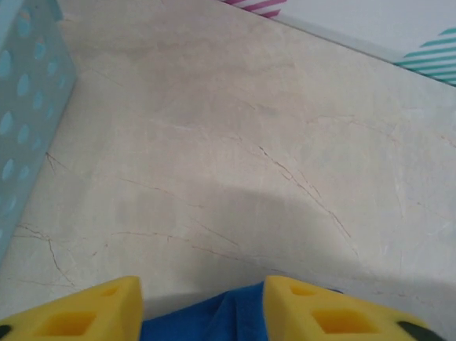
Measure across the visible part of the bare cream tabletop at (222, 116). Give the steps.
True span ≈ 16.4 cm
Edges: (217, 292), (226, 6)
Span in pixels = √((226 - 217)² + (292 - 6)²) = 286 px
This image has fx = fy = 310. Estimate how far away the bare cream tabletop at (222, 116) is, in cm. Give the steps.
Distance = focal length × true span / span in pixels = 310 × 16.4 / 286 = 17.8 cm
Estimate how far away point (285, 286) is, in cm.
8.0
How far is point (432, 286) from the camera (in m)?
0.184
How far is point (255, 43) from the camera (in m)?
0.182
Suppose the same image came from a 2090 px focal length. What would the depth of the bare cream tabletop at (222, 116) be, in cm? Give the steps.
Distance = focal length × true span / span in pixels = 2090 × 16.4 / 286 = 119.8 cm
